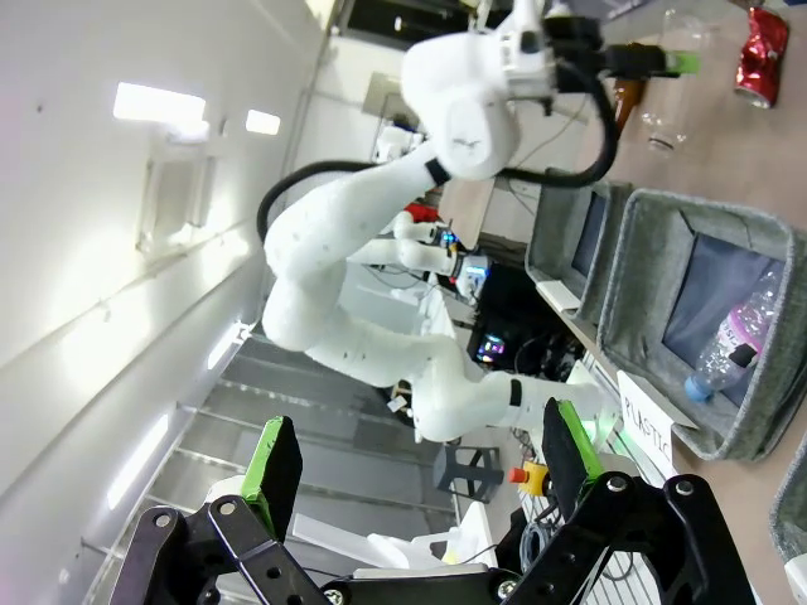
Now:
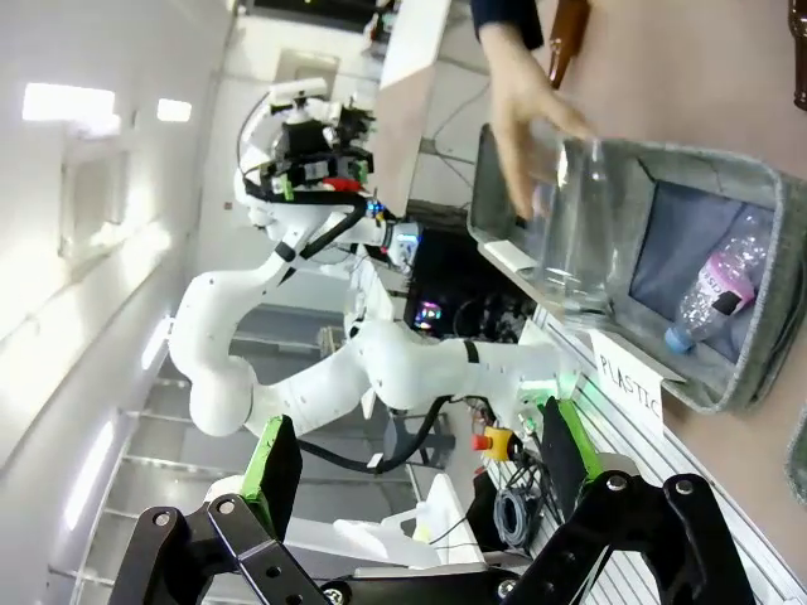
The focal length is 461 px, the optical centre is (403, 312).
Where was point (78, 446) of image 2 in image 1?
[132, 432]
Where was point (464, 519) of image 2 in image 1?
[492, 547]
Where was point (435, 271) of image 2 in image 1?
[501, 306]
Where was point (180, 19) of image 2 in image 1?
[274, 35]
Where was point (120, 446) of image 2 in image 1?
[173, 439]
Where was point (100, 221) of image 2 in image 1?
[180, 221]
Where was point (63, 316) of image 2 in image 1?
[135, 307]
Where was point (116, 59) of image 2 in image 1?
[208, 69]
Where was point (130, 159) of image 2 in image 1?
[216, 165]
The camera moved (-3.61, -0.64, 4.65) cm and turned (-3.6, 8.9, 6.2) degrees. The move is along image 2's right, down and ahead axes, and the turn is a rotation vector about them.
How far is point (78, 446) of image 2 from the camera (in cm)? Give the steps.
Match in image 1: (132, 432)
Lens distortion: too large to triangulate
Depth ≈ 257.7 cm
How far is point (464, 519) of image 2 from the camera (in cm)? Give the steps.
Match in image 1: (492, 547)
Lens distortion: too large to triangulate
Depth ≈ 101.4 cm
